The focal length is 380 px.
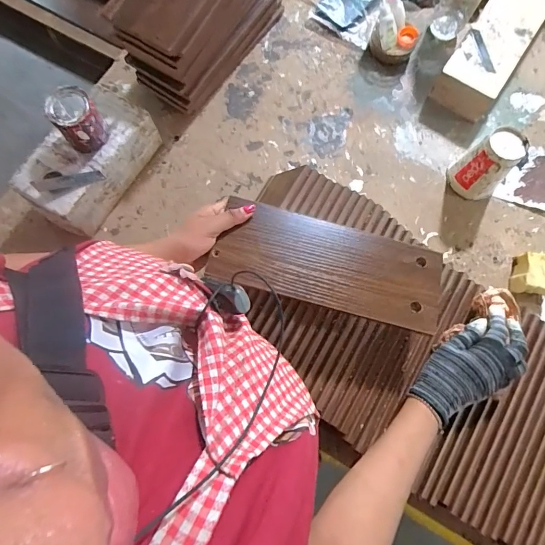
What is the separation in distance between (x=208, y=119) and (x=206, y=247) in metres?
0.385

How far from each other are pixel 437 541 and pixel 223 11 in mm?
1767

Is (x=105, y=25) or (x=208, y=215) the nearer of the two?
(x=208, y=215)

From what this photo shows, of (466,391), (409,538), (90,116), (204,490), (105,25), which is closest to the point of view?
(204,490)

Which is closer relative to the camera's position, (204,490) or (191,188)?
(204,490)

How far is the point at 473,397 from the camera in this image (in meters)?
0.486

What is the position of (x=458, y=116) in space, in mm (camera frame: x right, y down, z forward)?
(364, -306, 746)

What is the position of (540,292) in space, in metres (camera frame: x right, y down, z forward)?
(0.463, 0.035, 0.656)

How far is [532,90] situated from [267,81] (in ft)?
1.803

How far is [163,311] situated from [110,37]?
6.563 feet

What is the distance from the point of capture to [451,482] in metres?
0.501

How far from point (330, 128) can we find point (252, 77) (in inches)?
7.58

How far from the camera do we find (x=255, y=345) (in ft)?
1.011

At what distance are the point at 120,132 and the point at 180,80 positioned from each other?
0.435 feet

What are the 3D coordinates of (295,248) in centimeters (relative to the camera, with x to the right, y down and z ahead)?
(3.0, -3.1, 48.5)

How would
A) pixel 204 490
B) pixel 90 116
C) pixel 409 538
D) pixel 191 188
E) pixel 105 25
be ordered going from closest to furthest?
1. pixel 204 490
2. pixel 90 116
3. pixel 191 188
4. pixel 409 538
5. pixel 105 25

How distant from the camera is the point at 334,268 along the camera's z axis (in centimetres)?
48.9

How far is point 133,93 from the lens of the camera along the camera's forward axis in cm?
73.8

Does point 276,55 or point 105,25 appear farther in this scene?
point 105,25

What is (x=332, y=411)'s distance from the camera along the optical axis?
51.6cm

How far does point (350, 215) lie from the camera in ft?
1.951

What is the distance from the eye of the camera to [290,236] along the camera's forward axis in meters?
0.488

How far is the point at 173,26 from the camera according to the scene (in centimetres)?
56.9
